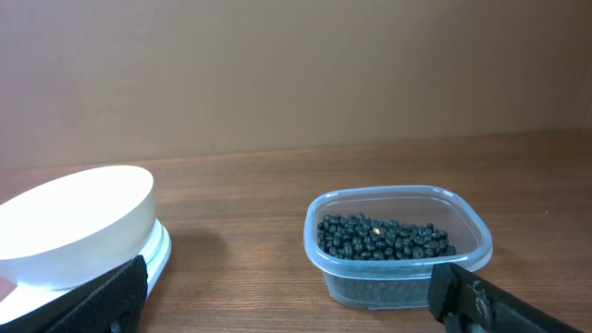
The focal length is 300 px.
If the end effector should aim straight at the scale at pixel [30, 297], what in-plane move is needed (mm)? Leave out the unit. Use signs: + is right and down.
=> (-276, +183)
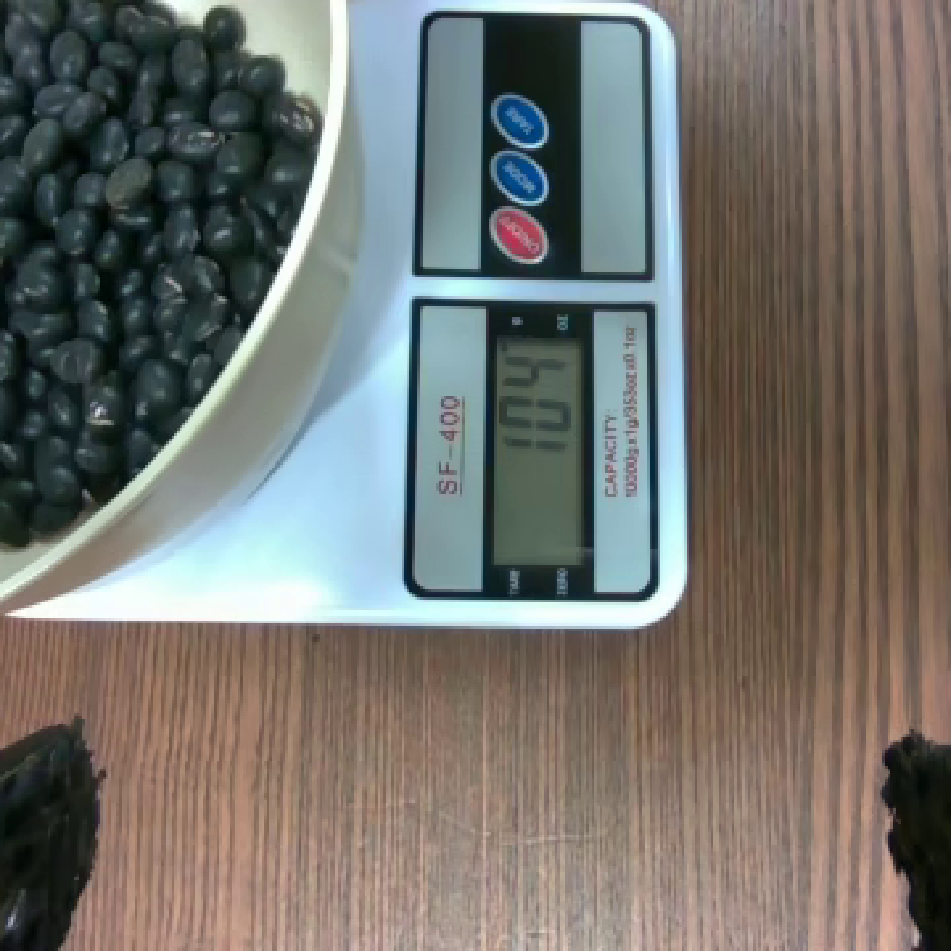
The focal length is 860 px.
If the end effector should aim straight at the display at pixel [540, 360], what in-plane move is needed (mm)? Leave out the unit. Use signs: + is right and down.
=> (+6, -10)
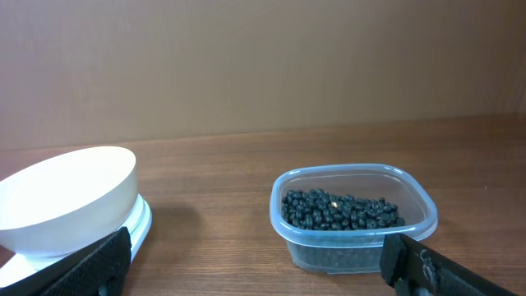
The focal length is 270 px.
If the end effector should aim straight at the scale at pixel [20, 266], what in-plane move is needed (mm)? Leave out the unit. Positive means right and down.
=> (-281, +185)
